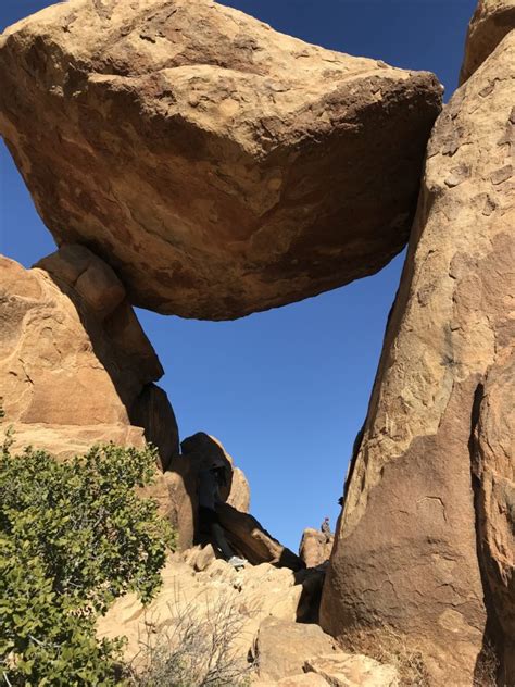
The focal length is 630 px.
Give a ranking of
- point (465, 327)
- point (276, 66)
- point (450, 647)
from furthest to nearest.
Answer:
point (276, 66), point (465, 327), point (450, 647)

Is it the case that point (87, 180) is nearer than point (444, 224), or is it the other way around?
point (444, 224)

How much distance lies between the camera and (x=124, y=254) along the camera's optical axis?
11859 millimetres

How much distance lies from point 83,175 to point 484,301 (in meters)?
7.16

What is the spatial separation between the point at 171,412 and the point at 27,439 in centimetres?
448

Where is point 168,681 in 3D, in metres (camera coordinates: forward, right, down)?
(5.21, -0.74, 2.81)

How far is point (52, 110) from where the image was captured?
9.84 meters

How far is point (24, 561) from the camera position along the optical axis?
15.3ft

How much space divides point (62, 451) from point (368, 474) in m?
4.97

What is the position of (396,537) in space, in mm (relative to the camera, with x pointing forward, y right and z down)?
(6070, 1341, 1878)

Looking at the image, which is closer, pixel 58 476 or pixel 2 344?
pixel 58 476

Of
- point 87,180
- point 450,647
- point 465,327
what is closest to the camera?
point 450,647

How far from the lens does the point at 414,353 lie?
6.95 m

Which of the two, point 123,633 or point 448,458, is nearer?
point 448,458

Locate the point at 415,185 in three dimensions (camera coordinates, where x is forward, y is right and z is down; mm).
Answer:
(10234, 2581, -2581)

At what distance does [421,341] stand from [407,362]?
0.27 meters

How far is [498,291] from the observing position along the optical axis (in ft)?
21.4

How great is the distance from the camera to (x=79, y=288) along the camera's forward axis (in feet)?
37.6

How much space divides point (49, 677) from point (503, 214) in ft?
19.9

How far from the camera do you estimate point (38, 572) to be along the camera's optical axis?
4391mm

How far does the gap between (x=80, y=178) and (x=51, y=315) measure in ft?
7.93

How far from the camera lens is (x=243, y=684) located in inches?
205

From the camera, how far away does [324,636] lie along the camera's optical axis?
6.32 m
